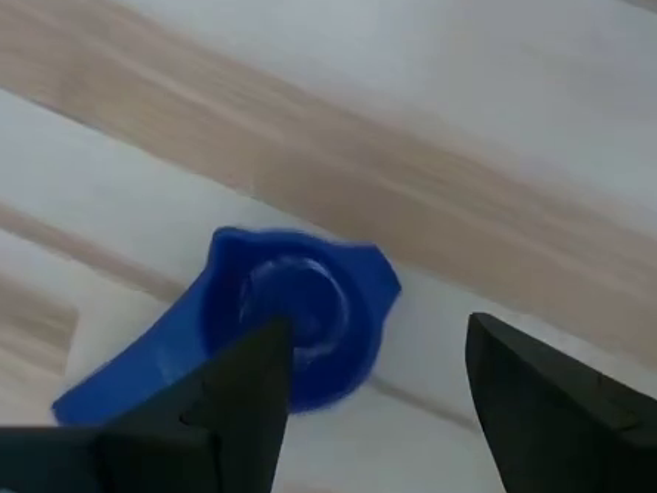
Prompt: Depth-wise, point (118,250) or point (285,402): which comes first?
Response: point (285,402)

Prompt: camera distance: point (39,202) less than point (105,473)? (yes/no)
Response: no

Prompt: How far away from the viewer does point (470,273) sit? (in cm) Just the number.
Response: 14.4

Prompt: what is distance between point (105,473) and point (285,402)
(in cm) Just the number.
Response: 6.1

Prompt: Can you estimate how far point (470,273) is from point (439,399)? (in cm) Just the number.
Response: 4.3

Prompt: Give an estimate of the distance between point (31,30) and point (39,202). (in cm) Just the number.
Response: 5.1

